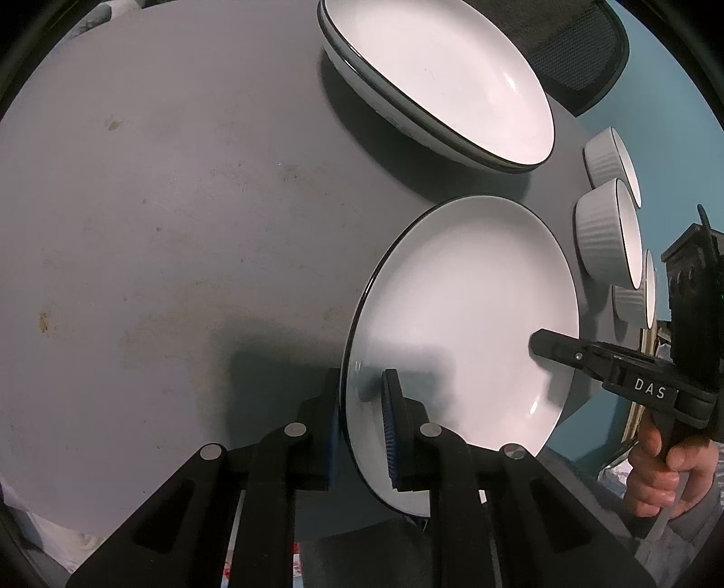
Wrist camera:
> camera to the round grey table at <181, 203> distance pls
Give it in centimetres. A rough figure will do. Digits only.
9
> If I'm looking through this camera, how far away is the spot at pixel <130, 277>, in centimetres? A rough figure will do. Digits only.
8
> Give the depth of the spot at pixel <496, 209> relative to the camera. Give it in centimetres. A rough figure will do. Digits only.
13
> How much farther than the spot at pixel <148, 341> is the spot at pixel <545, 273> from the camera, in centimetres? A rough figure will do. Digits only.
6
> Let me check the distance from the spot at pixel <257, 179> to the round grey table at <181, 203>. Give it in centimetres. A rough figure will do. Digits only.
3
